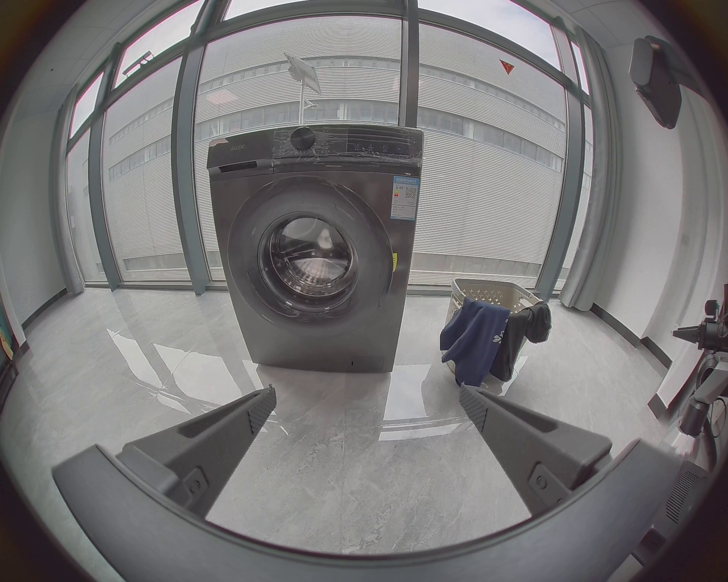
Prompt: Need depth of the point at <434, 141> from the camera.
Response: About 102.1 cm

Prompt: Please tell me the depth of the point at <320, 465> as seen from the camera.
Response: About 44.6 cm

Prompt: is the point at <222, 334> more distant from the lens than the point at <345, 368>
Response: Yes

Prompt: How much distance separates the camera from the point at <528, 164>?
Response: About 105.2 cm

